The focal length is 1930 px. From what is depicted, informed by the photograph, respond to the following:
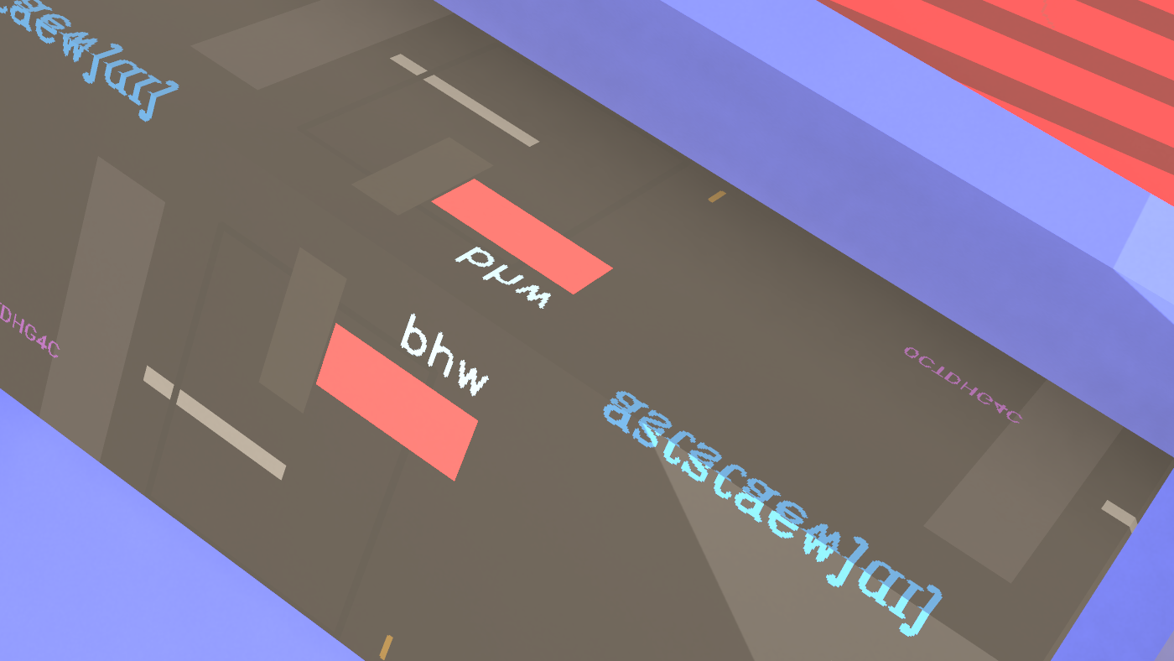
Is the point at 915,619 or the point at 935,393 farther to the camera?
the point at 935,393

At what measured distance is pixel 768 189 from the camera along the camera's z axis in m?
0.367

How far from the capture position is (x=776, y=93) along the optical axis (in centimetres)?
32.0

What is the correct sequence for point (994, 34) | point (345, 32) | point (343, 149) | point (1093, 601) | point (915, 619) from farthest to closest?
1. point (994, 34)
2. point (1093, 601)
3. point (345, 32)
4. point (343, 149)
5. point (915, 619)

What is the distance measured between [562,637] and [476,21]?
0.498 ft

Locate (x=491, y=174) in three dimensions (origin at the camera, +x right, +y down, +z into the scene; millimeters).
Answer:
(-15, -25, 306)

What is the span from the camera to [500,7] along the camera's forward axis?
375 mm

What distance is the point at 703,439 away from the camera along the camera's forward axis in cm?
26.8

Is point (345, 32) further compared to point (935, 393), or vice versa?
point (345, 32)

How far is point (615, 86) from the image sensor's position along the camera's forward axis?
0.371m

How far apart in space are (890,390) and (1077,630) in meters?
0.083

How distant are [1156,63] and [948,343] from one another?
10.6 centimetres

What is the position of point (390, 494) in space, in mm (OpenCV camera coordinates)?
(-30, 25, 295)

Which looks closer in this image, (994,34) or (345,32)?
(345,32)

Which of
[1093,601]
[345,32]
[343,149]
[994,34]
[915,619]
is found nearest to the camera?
[915,619]

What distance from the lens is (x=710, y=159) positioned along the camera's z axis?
373 millimetres

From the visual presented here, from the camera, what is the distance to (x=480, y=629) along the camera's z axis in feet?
0.970

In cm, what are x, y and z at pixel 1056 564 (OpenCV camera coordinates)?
(6.6, 3.3, 27.2)

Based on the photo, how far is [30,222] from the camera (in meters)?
0.315

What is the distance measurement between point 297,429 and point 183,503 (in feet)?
0.106

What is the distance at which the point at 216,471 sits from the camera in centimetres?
31.3

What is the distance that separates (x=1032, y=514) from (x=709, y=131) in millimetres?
110

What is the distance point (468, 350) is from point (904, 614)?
0.236 feet
